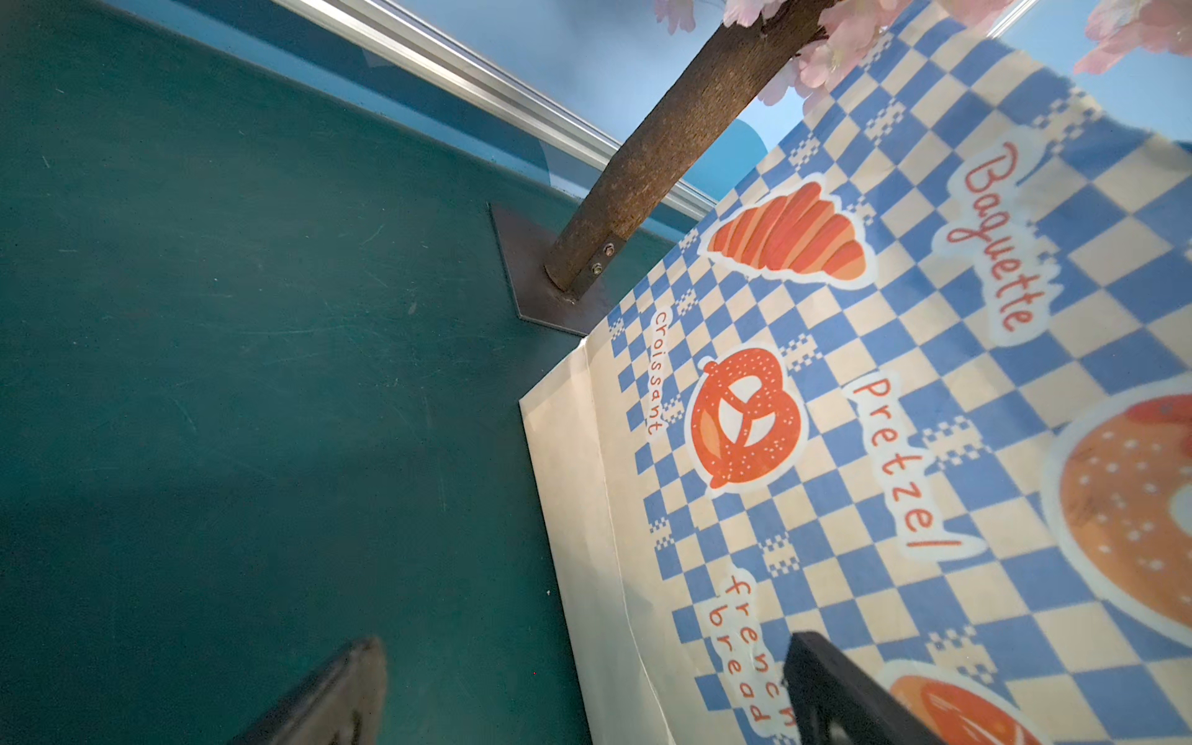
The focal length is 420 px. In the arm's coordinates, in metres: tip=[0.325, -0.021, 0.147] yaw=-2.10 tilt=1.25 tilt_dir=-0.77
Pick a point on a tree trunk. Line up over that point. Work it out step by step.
Tree trunk: at (676, 128)
Where the gripper would land: (404, 700)
Offset right in the picture ≈ 0.061 m
Offset up in the picture ≈ 0.321 m
Picture right, in the arm's axes = (cos(yaw), sin(yaw)) = (cos(-2.10), sin(-2.10)) = (-0.505, -0.863)
Picture up, in the arm's axes = (-sin(yaw), cos(yaw)) = (0.863, -0.505)
Move = offset right × picture right + offset up × picture up = 0.061 × (-0.505, -0.863) + 0.321 × (0.863, -0.505) = (0.246, -0.215) m
Target = tip + move = (0.325, -0.021) + (0.246, -0.215) = (0.571, -0.236) m
Length of the move = √(0.246² + (-0.215)²) = 0.327 m
Lined up before the move (within 0.02 m)? 0.327 ≥ 0.02, so no
